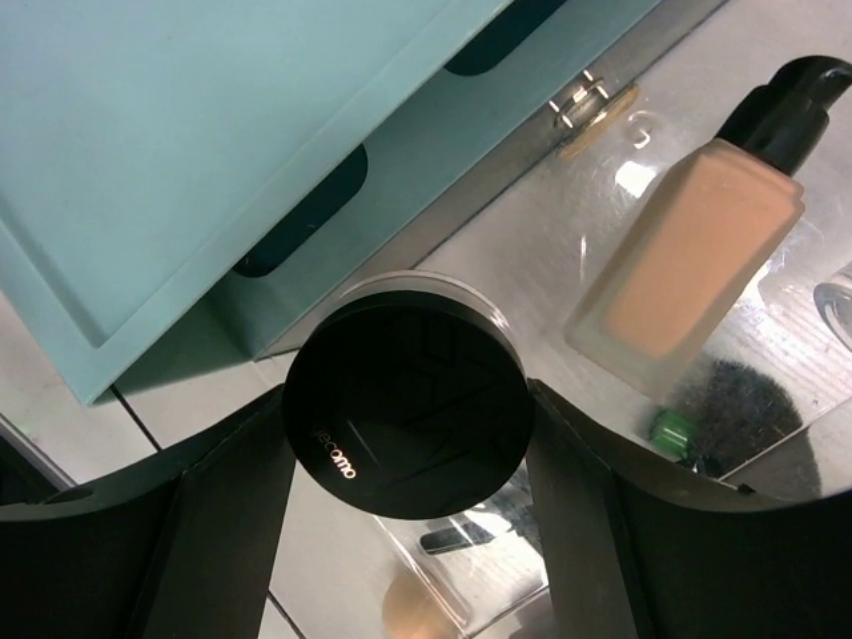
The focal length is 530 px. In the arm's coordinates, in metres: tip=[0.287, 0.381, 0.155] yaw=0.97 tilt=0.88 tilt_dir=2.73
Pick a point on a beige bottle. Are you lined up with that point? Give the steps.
Beige bottle: pixel (726, 205)
Spot straight below the gripper: (410, 391)
Gap right in the picture: about 0.083 m
Gap up in the picture: about 0.050 m
Picture right, in the arm's axes = (cos(yaw), sin(yaw)) = (cos(0.97), sin(0.97)) = (0.565, 0.825)
Picture up, in the arm's axes = (-sin(yaw), cos(yaw)) = (-0.825, 0.565)
Move = gap right * picture right + gap up * picture up = 0.083 * (0.565, 0.825) + 0.050 * (-0.825, 0.565) = (0.006, 0.097) m
New position = tip + move = (0.287, 0.381) + (0.006, 0.097) = (0.293, 0.478) m
Length of the move = sqrt(0.006^2 + 0.097^2) = 0.097 m
Lined up (within 0.02 m)? 0.097 >= 0.02, so no
